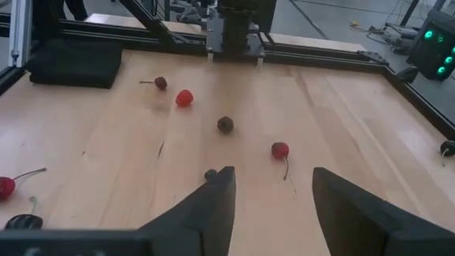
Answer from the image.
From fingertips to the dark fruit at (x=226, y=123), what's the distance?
26.1 cm
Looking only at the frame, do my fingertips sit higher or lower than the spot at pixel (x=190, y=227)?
higher
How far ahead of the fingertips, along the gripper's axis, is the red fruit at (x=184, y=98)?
30.0 cm
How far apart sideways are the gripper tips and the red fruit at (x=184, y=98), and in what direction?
left: 10.6 cm
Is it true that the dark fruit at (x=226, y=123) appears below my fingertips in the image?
no
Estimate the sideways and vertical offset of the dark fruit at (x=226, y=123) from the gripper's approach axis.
left: 3.9 cm and down: 4.8 cm
